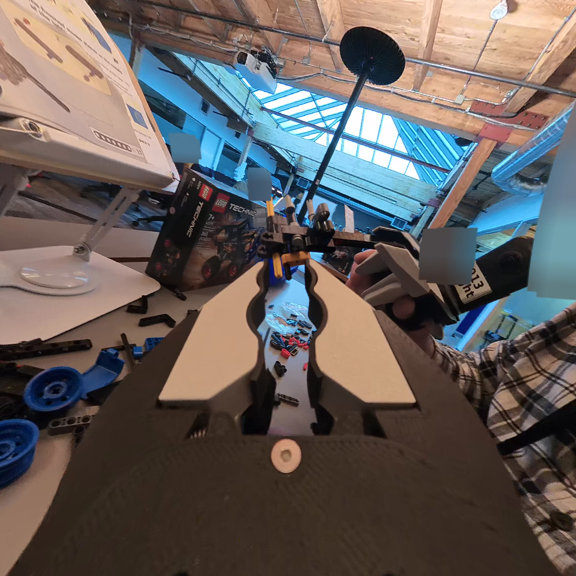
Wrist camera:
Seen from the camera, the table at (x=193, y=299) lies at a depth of 42.5 centimetres.
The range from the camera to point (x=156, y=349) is 7.8 centimetres.
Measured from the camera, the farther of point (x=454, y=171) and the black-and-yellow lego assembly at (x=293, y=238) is point (x=454, y=171).
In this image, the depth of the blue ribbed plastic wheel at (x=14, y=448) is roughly 14.4 centimetres.
